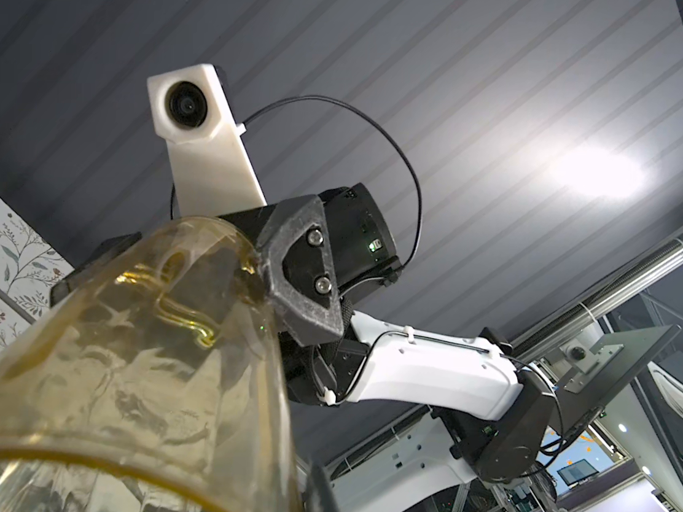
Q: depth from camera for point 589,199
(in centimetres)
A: about 75.5 centimeters
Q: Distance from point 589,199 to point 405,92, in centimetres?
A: about 37.2 centimeters
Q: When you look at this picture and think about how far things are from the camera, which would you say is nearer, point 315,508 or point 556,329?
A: point 315,508
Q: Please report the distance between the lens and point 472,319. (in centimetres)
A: about 80.9 centimeters
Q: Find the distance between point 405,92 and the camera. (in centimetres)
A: about 63.3 centimeters
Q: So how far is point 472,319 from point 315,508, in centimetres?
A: about 77.2 centimeters
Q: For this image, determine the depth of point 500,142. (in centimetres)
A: about 68.8 centimeters
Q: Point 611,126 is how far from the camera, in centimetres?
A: about 71.2 centimeters
